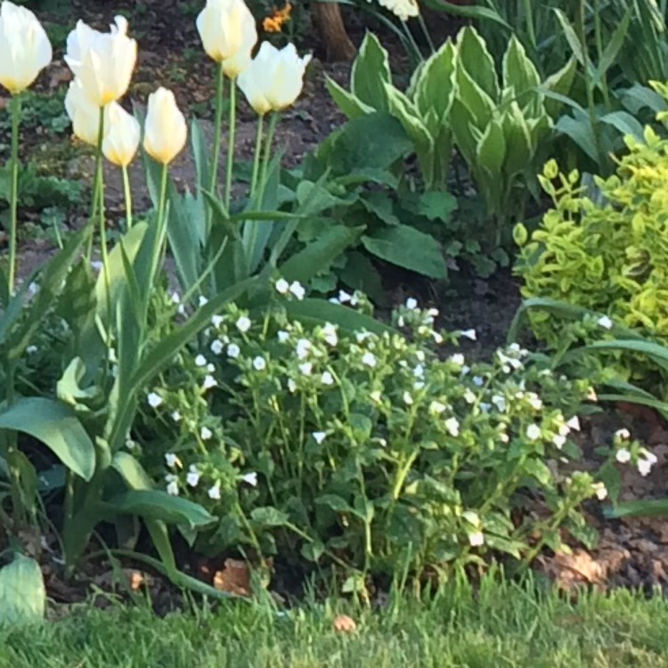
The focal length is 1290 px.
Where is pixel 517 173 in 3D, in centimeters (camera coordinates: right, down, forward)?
(55, -48, 386)

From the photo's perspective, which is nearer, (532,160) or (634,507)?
(634,507)

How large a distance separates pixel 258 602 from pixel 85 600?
36cm

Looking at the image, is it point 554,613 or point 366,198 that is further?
point 366,198

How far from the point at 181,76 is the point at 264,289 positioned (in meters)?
2.61

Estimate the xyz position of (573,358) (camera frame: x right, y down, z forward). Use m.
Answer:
(0.57, 0.06, 3.04)

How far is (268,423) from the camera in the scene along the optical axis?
2703 millimetres

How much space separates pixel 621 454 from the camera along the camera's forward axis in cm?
264

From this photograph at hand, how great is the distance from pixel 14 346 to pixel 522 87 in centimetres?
206

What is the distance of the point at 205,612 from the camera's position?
2.47m

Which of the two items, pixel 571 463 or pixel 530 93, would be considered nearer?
pixel 571 463

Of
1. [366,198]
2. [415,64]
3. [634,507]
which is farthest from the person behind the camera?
[415,64]

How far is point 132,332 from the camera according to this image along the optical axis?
254 centimetres

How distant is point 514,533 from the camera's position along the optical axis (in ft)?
8.90

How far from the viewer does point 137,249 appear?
106 inches

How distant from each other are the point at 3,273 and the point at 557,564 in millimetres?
1318

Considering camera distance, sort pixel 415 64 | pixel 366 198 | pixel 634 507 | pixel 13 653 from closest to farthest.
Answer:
1. pixel 13 653
2. pixel 634 507
3. pixel 366 198
4. pixel 415 64

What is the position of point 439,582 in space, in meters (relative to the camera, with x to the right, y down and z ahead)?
(0.22, 0.51, 2.64)

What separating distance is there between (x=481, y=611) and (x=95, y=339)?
37.8 inches

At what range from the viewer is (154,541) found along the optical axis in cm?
258

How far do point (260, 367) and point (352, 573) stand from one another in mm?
460

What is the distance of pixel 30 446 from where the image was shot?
2.93 m

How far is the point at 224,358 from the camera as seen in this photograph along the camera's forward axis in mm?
2928
